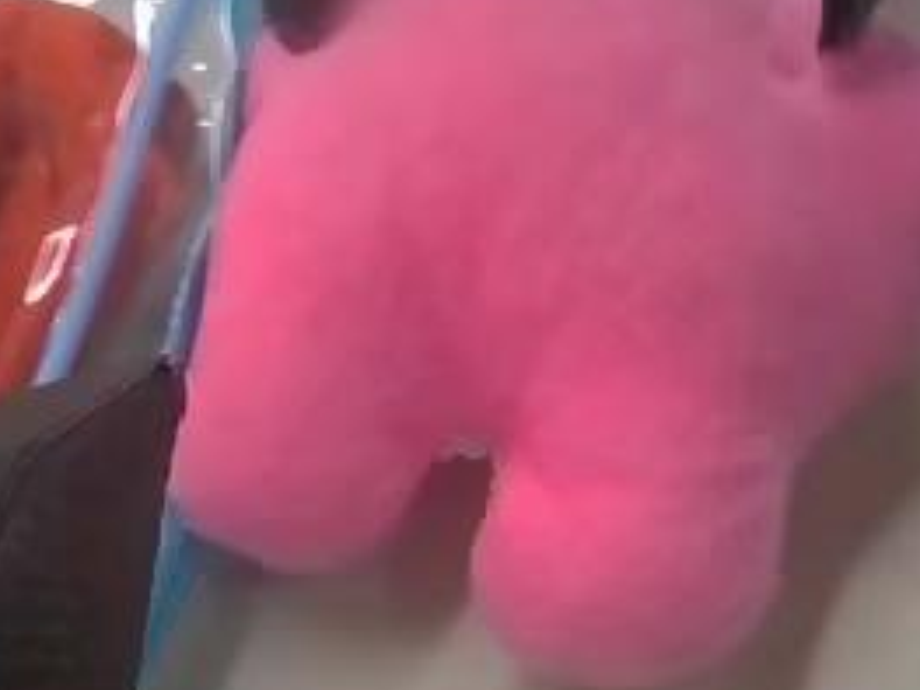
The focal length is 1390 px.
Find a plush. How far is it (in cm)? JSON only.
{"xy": [575, 222], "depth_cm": 15.1}
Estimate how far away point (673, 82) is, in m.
0.153
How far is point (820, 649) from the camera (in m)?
0.170
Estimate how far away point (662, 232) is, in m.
0.149
